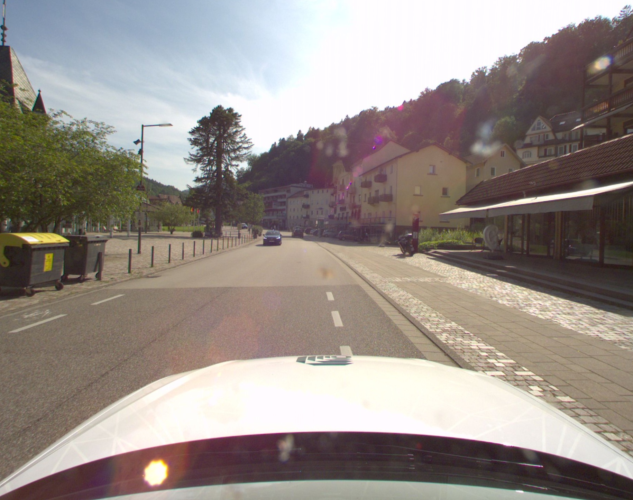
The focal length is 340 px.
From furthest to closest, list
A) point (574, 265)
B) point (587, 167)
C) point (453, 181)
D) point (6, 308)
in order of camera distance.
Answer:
1. point (453, 181)
2. point (574, 265)
3. point (587, 167)
4. point (6, 308)

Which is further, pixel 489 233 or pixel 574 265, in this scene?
pixel 489 233

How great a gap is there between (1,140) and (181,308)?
7.32 metres

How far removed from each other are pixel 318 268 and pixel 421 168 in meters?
40.3

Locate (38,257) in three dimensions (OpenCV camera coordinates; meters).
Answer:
(-6.58, 0.16, 8.04)

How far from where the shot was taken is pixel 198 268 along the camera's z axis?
14.4 metres

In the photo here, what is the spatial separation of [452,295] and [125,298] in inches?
305

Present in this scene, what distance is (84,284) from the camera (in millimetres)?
9843

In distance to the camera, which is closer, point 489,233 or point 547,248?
point 489,233

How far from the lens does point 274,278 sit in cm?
1095

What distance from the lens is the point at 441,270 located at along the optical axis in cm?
1314

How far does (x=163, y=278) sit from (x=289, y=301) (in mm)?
6204

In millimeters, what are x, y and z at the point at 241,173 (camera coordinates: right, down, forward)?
(-9485, -9624, 42020)

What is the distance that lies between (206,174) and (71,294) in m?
37.5

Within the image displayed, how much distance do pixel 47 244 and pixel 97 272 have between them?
260cm

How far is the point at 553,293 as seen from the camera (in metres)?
8.51

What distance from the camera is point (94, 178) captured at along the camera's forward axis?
11.5 m

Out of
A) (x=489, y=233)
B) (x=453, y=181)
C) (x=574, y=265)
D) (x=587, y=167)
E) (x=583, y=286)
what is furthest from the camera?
(x=453, y=181)

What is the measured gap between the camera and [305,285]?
958 cm

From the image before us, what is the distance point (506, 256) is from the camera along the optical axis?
646 inches

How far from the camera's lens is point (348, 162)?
7419 cm

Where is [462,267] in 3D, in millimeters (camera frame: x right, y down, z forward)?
(6173, 702, 14178)

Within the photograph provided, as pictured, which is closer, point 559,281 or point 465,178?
point 559,281
